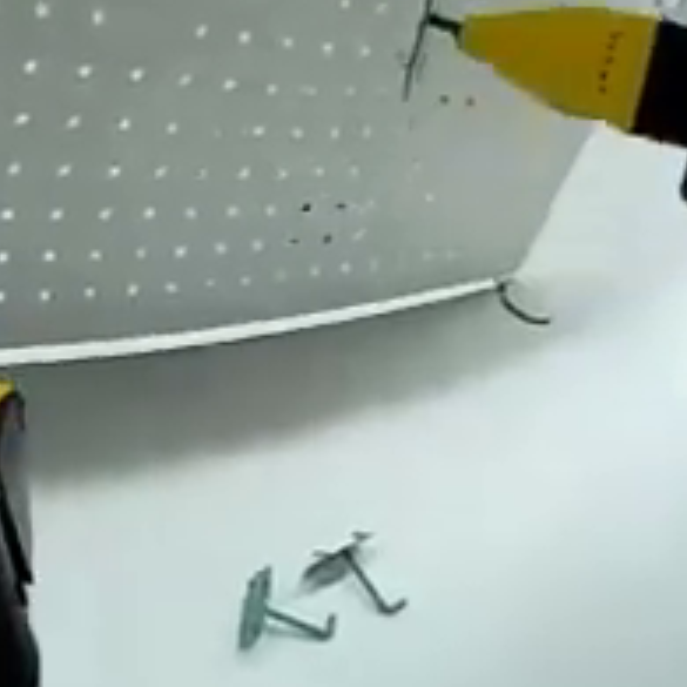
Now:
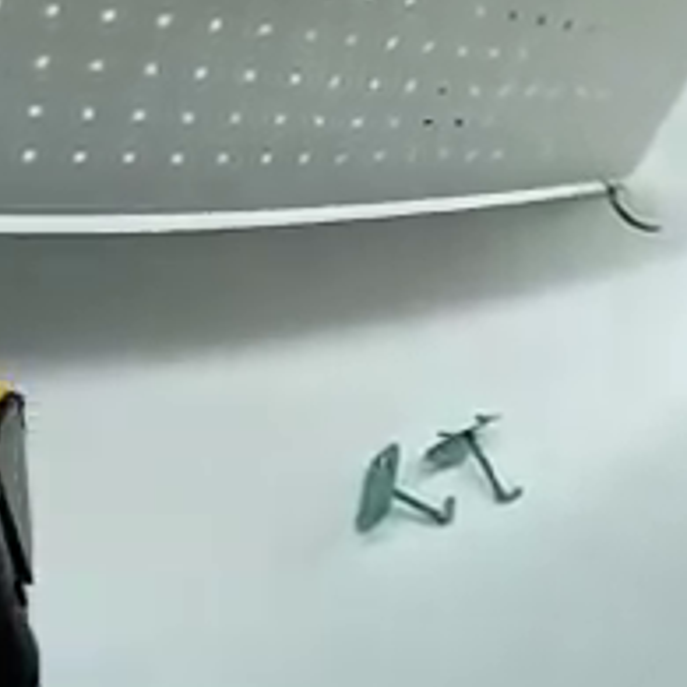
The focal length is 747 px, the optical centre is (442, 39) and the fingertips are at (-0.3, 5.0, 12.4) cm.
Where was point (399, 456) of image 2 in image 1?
[273, 577]
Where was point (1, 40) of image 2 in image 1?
out of view
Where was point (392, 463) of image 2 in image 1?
[266, 584]
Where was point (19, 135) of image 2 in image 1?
out of view
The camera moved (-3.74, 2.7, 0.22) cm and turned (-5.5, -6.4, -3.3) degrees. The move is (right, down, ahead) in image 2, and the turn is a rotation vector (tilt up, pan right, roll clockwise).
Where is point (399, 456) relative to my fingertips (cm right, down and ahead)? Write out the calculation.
Match in image 1: (273, 577)
Lens distortion: too large to triangulate
Depth ≈ 30.6 cm
Right of the camera ≈ -1.9 cm
Down from the camera ≈ 19.2 cm
Offset = (right, down, depth) - fingertips = (-1.9, 19.2, 30.6) - (-0.3, 5.0, 12.4) = (-1.6, 14.2, 18.2) cm
If I closed now, would that point be between the fingertips? no
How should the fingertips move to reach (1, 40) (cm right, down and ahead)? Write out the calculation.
Match in image 1: out of view, so can't triangulate
Depth ≈ 27.2 cm
Right of the camera ≈ -18.3 cm
Down from the camera ≈ 0.0 cm
Offset = (right, down, depth) - fingertips = (-18.3, 0.0, 27.2) - (-0.3, 5.0, 12.4) = (-18.0, -5.0, 14.8) cm
If I closed now, would that point be between the fingertips? no
